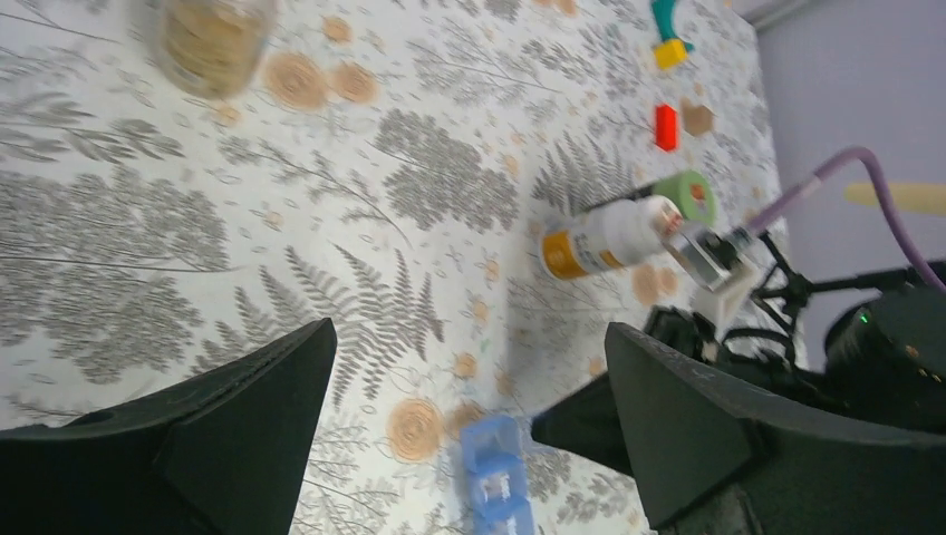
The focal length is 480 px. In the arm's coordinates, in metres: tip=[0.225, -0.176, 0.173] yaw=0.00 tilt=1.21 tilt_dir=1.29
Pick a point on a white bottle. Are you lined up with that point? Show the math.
White bottle: pixel (616, 234)
Going straight down, the gripper lands at: (305, 359)
Gap right in the image: about 0.184 m
Gap up in the image: about 0.091 m
Image right, in the arm's axes = (cos(yaw), sin(yaw)) = (cos(0.00), sin(0.00)) = (1.000, 0.000)
Image up, in the arm's axes = (-sin(yaw), cos(yaw)) = (0.000, 1.000)
Move = gap right * image right + gap up * image up = 0.184 * (1.000, 0.000) + 0.091 * (0.000, 1.000) = (0.184, 0.091) m
Target = tip + move = (0.225, -0.176) + (0.184, 0.091) = (0.409, -0.085) m
Length of the move = sqrt(0.184^2 + 0.091^2) = 0.205 m
Lined up (within 0.02 m)? 0.205 >= 0.02, so no
